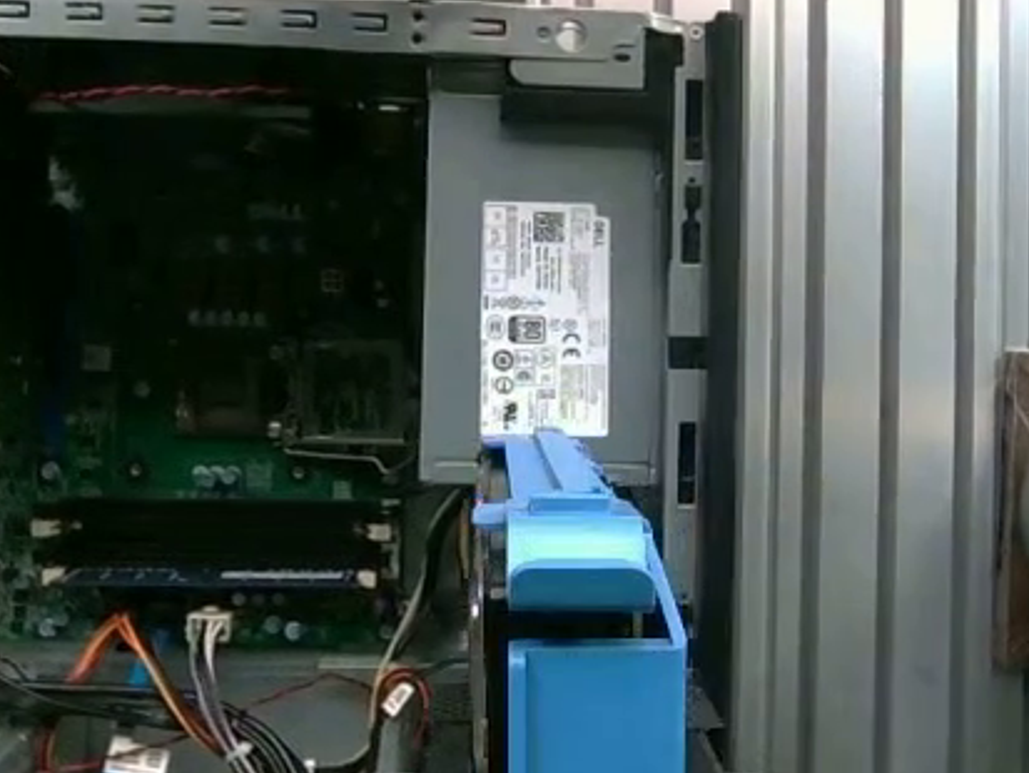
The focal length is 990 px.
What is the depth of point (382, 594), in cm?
46.3
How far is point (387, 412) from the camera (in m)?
0.446
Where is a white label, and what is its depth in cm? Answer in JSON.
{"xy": [544, 250], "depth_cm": 32.8}
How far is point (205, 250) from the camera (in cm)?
45.9
